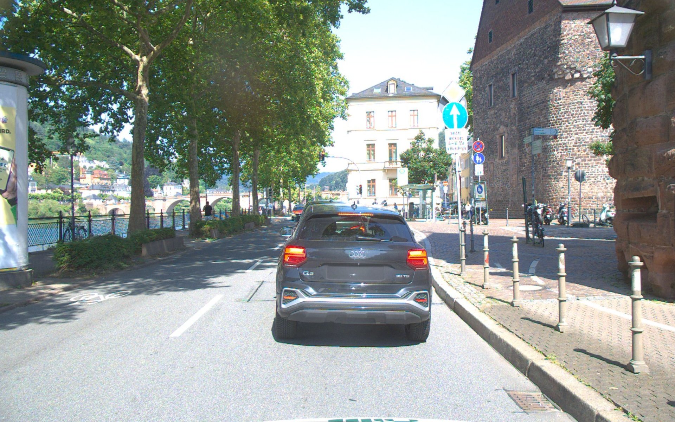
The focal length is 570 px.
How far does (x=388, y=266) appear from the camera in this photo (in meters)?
5.93

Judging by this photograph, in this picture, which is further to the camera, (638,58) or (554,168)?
(554,168)

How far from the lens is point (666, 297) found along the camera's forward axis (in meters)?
7.64

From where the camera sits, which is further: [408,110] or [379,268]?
[408,110]

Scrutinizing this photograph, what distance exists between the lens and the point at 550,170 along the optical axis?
4164 cm

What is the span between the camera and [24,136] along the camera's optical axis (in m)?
11.2

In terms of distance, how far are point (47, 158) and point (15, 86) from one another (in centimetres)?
1264

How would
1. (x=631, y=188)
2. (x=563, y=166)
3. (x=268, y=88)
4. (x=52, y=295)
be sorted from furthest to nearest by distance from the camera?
1. (x=563, y=166)
2. (x=268, y=88)
3. (x=52, y=295)
4. (x=631, y=188)

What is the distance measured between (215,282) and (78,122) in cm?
1507

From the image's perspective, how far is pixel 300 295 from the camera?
601 cm

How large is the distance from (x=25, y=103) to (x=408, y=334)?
9.27 metres

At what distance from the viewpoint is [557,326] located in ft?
20.5

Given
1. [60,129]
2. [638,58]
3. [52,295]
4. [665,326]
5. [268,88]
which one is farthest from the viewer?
[268,88]

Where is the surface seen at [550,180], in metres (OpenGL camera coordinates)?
(15.20, 1.91, -41.61)

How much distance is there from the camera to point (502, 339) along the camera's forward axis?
20.4ft

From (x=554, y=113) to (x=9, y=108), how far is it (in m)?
37.6

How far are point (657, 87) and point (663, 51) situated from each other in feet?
1.49

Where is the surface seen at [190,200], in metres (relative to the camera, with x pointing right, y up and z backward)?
(-7.58, 0.33, -28.25)

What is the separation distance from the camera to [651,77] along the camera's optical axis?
7.70m

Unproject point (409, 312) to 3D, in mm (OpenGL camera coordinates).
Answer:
(701, -1048, -5956)

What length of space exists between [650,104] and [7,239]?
36.8 ft

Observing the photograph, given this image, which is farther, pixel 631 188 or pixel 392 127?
pixel 392 127

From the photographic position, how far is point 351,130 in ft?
230
